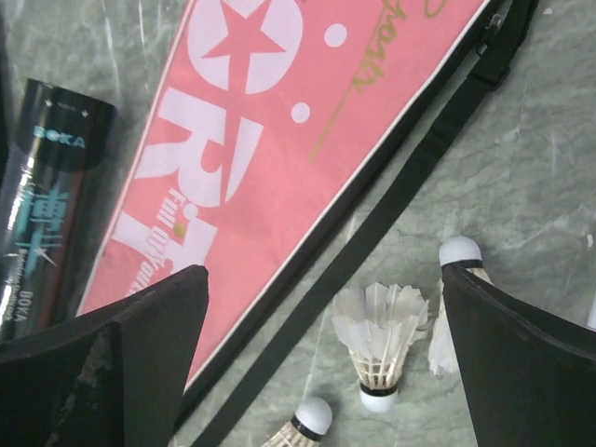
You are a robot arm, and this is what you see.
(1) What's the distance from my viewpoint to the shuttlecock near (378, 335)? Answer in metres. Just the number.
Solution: 0.24
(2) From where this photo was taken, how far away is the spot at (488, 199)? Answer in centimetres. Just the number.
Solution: 26
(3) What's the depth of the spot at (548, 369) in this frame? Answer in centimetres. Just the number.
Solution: 7
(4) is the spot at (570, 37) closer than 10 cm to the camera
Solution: No.
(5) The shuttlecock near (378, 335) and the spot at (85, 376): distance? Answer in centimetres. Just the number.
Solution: 18
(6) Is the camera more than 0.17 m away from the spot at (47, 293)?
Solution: Yes.
